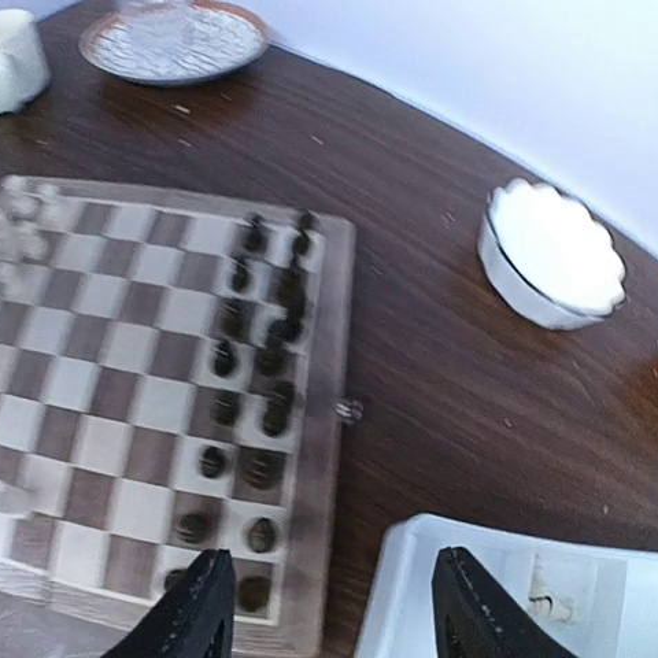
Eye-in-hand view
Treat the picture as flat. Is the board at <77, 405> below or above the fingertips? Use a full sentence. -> In the picture, the board at <77, 405> is above the fingertips.
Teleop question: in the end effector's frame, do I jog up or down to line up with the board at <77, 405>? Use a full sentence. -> In the gripper's own frame, the vertical direction toward the board at <77, 405> is down.
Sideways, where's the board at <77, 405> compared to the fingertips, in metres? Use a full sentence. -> Laterally, the board at <77, 405> lies away from the gripper tips by 0.143 m left.
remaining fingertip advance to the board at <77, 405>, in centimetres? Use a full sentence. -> The forward offset of the board at <77, 405> from the gripper's fingertips along the gripper's pointing direction is 13.5 cm.
